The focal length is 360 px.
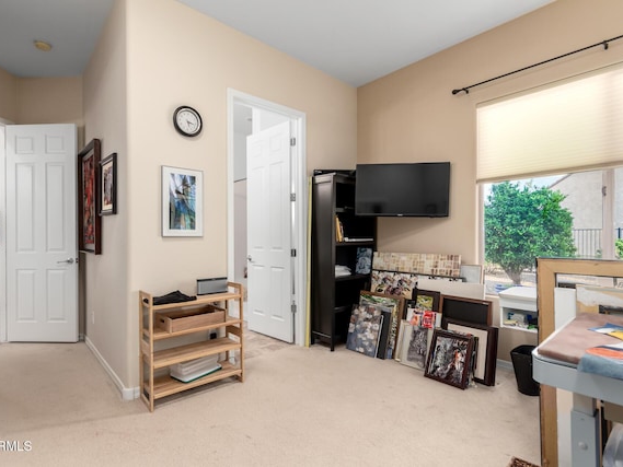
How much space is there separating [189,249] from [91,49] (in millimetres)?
2268

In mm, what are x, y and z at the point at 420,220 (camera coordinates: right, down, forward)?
(1096, -132, 3619)

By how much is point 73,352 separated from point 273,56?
11.3 feet

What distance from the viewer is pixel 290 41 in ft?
10.8

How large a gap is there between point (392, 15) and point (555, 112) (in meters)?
1.50

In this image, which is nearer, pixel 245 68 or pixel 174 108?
pixel 174 108

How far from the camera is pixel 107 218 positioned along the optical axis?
2.90 meters

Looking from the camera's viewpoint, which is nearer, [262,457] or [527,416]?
[262,457]

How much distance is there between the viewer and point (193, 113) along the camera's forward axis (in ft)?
9.06

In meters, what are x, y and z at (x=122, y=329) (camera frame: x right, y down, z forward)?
(-1.37, 0.70, 2.56)

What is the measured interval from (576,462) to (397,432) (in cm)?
112

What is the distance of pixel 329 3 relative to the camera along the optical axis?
2.76m

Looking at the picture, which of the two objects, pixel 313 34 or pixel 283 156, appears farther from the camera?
pixel 283 156

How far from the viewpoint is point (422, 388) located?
104 inches

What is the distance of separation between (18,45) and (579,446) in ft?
15.6

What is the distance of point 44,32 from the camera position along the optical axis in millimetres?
3049

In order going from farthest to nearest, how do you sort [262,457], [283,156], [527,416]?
[283,156], [527,416], [262,457]

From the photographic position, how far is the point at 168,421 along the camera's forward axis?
2.16 m

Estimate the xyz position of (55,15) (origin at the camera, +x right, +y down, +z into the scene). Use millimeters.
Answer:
(-2046, -1739, 2818)

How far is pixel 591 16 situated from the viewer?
2.62 meters

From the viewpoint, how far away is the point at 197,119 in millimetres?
2781

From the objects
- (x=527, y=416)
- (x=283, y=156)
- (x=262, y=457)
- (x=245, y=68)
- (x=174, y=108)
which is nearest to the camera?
(x=262, y=457)

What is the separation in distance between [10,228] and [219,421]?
326 cm
